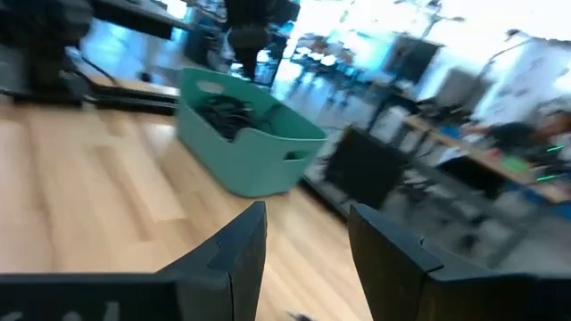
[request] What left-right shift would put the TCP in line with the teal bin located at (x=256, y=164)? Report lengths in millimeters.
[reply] 50 to the left
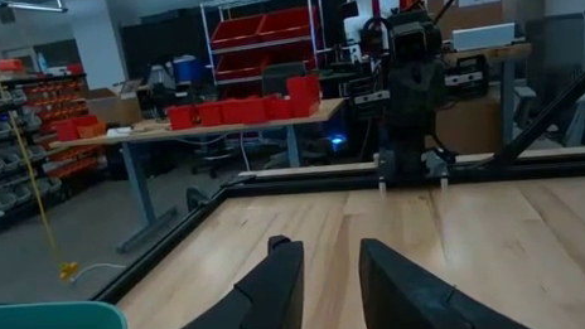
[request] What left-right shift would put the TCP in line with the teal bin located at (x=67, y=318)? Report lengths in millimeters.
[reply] 166 to the left
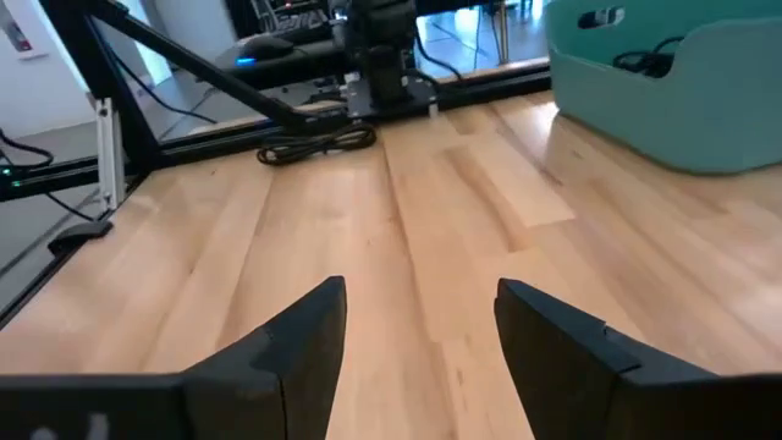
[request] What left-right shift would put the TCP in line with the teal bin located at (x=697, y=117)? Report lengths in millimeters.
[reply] 215 to the right
